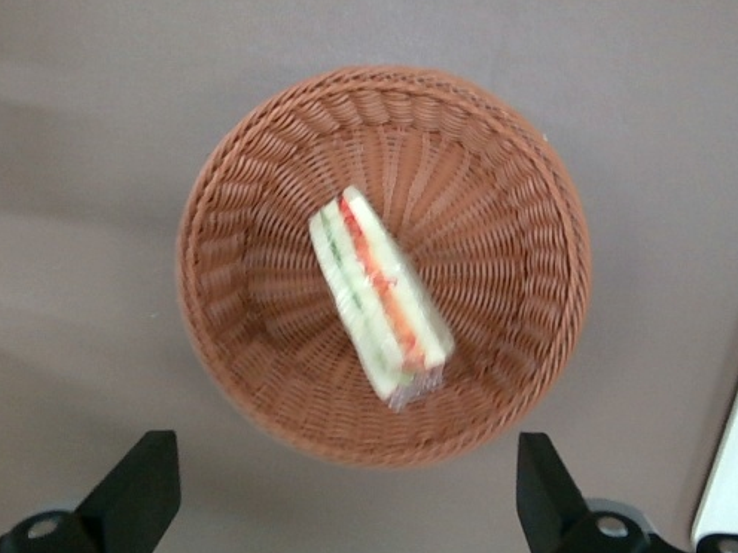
The camera is separated from point (x=389, y=281) by 368 mm.
The sandwich at pixel (x=378, y=298) is at a depth of 366 mm.
The basket at pixel (x=259, y=384) has a depth from the camera of 452 mm.
The estimated depth of point (x=732, y=451) from the camera is 486 mm.
Of point (x=347, y=235) and point (x=314, y=289), the lower depth value goes to point (x=347, y=235).
